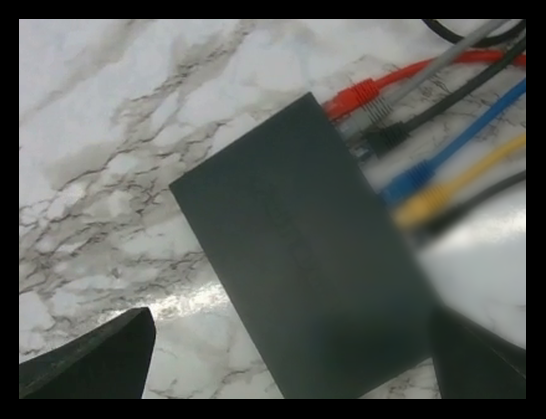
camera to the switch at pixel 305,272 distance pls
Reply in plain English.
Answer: The switch at pixel 305,272 sits about 26.6 centimeters away.
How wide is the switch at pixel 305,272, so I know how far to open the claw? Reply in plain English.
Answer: Around 9.9 centimeters, I'd say.
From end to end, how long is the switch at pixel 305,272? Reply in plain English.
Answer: I'd say 15.6 centimeters.
